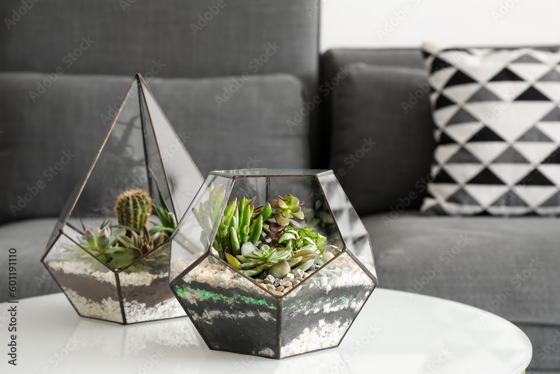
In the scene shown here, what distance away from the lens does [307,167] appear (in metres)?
1.54

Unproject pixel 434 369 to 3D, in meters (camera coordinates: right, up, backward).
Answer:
(0.15, -0.18, -0.45)

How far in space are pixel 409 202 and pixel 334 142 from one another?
319mm

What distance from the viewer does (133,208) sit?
0.63m

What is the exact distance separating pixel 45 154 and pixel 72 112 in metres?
0.14

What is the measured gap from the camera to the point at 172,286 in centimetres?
49

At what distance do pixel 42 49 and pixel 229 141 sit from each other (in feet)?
2.62

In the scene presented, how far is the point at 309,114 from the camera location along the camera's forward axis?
1.69 meters

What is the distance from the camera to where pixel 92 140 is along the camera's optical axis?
1.37 metres

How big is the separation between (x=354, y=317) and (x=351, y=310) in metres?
0.02

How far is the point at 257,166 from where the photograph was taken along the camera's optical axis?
1.39 m

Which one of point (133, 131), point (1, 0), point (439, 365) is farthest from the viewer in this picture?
point (1, 0)

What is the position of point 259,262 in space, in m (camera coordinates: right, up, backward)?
(-0.02, -0.08, -0.47)

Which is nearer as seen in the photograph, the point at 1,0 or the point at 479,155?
the point at 479,155

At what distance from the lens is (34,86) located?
1425 millimetres

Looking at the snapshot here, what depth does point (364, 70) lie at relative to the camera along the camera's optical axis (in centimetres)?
155

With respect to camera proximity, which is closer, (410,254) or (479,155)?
(410,254)

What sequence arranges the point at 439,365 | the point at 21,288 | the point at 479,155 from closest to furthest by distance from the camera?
the point at 439,365
the point at 21,288
the point at 479,155

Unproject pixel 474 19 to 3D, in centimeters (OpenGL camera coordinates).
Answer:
(77, 66, -185)

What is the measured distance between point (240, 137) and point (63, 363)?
1.01 meters

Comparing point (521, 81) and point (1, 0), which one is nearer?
point (521, 81)

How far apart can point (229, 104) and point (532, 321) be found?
981 millimetres

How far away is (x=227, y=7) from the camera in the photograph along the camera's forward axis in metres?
1.65
